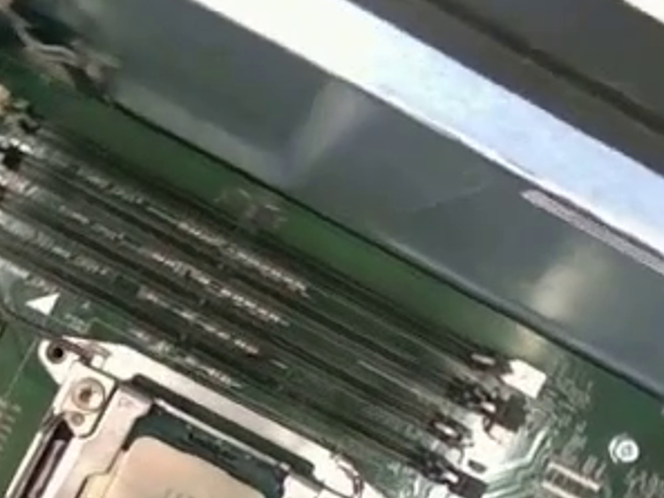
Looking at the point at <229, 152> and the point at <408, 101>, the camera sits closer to the point at <408, 101>.
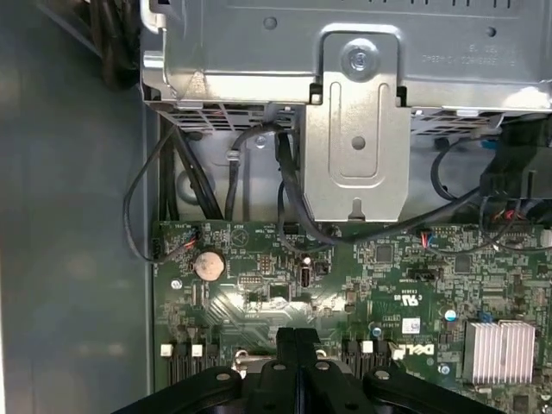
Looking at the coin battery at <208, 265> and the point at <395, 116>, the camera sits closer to the point at <395, 116>.
